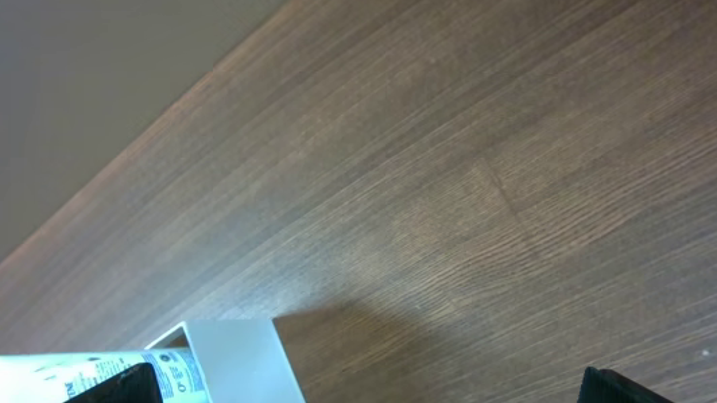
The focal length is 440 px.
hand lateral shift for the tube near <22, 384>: left: 0.20 m
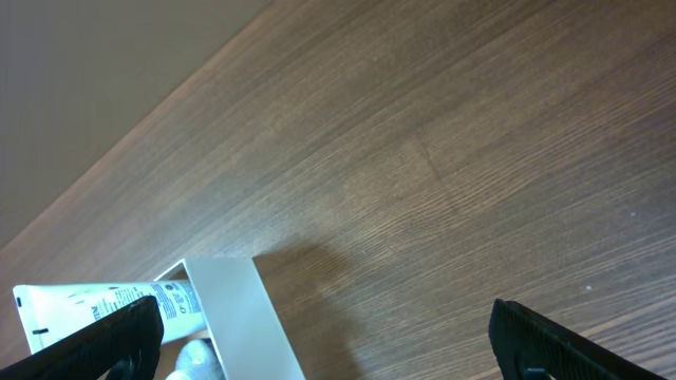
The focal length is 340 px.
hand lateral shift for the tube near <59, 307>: left: 0.20 m
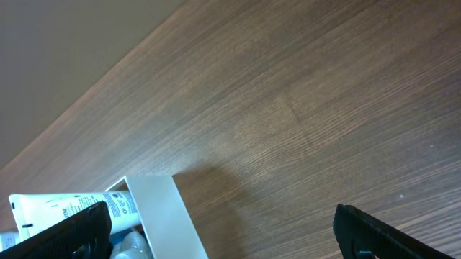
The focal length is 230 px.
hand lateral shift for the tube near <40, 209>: left: 0.20 m
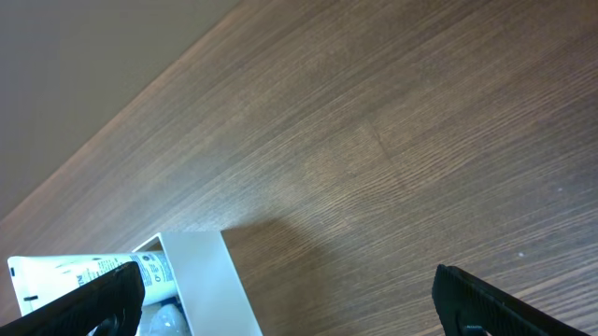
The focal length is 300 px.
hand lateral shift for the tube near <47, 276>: left: 0.20 m
